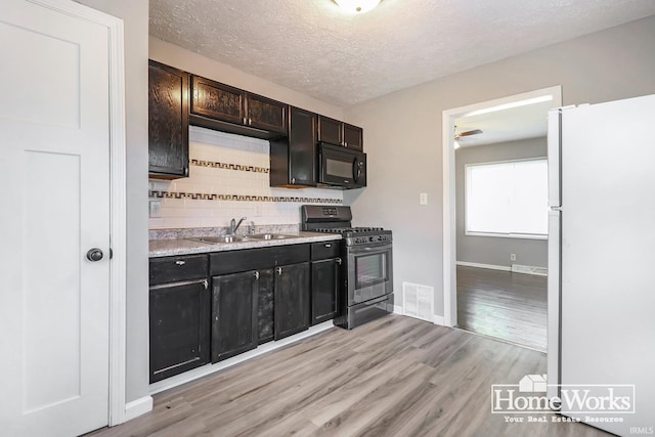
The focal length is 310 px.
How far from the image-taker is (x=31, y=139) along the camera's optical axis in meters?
1.46

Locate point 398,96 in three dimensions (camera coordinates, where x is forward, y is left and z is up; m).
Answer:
(3.62, -0.84, 1.43)

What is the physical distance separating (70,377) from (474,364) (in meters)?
2.60

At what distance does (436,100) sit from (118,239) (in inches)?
124

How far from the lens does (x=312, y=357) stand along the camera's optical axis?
8.16 ft

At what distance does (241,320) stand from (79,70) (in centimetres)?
182

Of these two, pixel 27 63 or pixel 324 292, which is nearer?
pixel 27 63

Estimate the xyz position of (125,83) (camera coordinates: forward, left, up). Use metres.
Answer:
(1.74, 1.15, 0.77)

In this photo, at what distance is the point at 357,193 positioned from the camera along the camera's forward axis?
410cm

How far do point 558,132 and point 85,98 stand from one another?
264 cm

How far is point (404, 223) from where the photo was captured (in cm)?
358

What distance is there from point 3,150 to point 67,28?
2.28 feet

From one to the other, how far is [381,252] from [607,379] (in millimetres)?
2106

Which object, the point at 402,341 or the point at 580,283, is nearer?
the point at 580,283

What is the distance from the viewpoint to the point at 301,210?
370cm

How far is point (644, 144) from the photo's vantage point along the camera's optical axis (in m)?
1.54

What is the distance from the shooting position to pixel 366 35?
244 centimetres

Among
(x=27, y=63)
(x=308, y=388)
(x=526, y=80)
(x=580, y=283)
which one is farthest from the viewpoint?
(x=526, y=80)

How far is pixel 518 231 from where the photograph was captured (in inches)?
235

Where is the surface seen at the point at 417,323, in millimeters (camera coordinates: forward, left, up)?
(3258, -951, -1119)

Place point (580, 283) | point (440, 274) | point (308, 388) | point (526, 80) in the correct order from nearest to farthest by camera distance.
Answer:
1. point (580, 283)
2. point (308, 388)
3. point (526, 80)
4. point (440, 274)

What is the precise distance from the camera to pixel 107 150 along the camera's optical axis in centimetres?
167

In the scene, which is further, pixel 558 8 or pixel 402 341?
pixel 402 341
